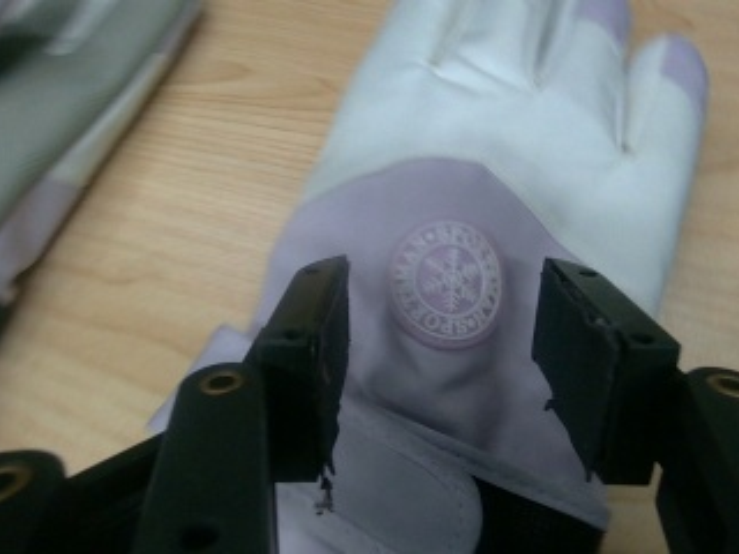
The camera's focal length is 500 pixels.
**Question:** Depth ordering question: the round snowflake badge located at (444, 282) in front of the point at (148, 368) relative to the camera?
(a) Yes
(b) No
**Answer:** a

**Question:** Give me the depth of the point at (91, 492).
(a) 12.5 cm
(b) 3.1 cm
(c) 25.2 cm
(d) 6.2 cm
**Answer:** d

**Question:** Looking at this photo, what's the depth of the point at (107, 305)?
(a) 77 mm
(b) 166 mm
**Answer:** b

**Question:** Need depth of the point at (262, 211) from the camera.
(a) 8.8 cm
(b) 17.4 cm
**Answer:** b

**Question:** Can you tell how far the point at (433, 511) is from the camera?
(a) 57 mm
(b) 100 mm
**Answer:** b

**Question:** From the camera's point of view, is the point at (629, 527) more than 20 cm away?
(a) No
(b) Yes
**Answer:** a

